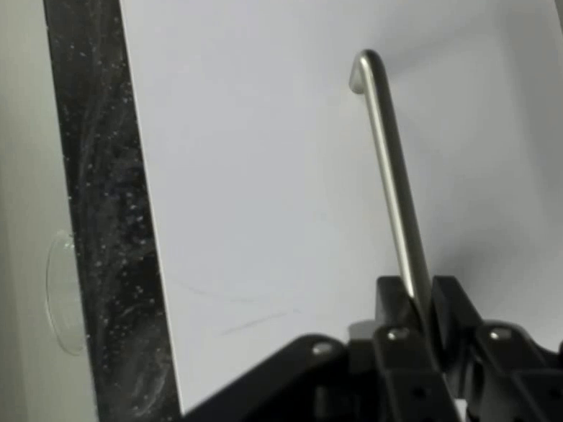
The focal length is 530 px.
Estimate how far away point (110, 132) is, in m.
0.242
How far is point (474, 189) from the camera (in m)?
0.184
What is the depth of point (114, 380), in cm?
22.7
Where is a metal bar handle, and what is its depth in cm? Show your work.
Position in the image: (368, 83)
Opposite edges: (361, 52), (424, 323)
Apparent span = √((424 - 361)² + (323 - 52)²) = 278 px
Physical span ≈ 9.1 cm
Depth = focal length · physical span / apparent span = 530 · 9.1 / 278 = 17.3 cm
